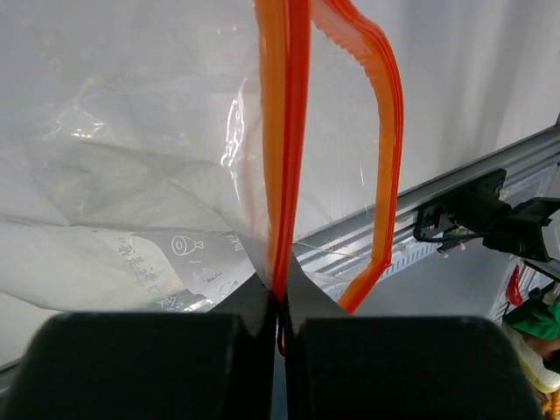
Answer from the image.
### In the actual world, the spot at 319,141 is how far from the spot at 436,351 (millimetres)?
341 mm or so.

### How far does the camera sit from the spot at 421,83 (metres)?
Close to 0.399 m.

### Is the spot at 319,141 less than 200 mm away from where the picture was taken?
Nope

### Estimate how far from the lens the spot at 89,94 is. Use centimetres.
The depth is 24.3 cm.

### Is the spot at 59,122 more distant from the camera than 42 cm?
Nope

